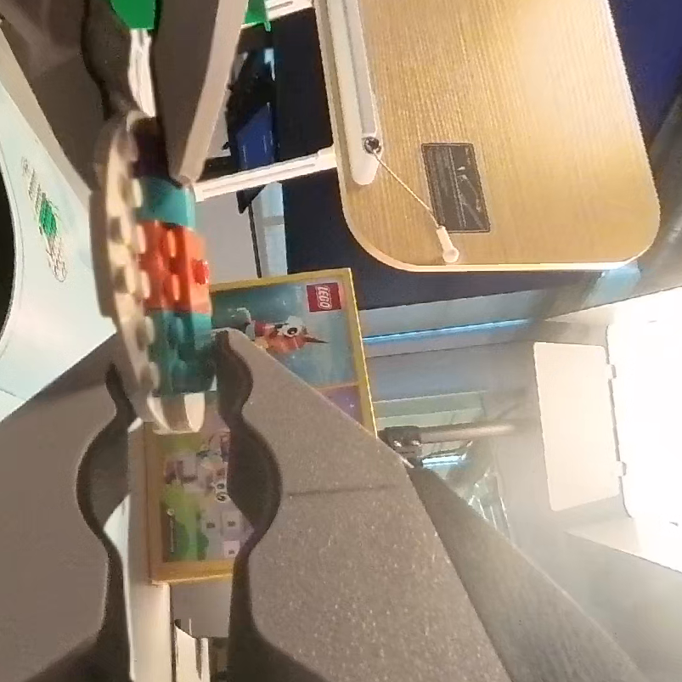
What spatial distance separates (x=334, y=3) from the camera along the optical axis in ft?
1.720

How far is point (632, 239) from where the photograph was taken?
1.837 feet

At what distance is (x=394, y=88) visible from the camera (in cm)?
53.4

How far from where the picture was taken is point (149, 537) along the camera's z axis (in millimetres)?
387

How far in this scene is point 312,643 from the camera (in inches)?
2.75

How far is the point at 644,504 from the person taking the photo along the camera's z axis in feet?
2.506
